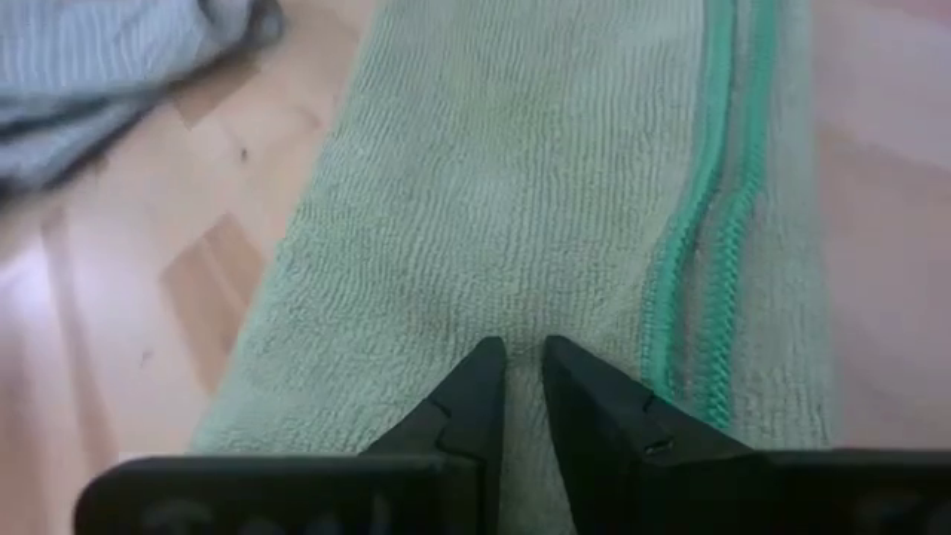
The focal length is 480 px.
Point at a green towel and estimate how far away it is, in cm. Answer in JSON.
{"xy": [562, 187], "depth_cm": 13.5}
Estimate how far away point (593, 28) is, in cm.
16.1
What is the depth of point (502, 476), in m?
0.102
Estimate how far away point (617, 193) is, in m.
0.130
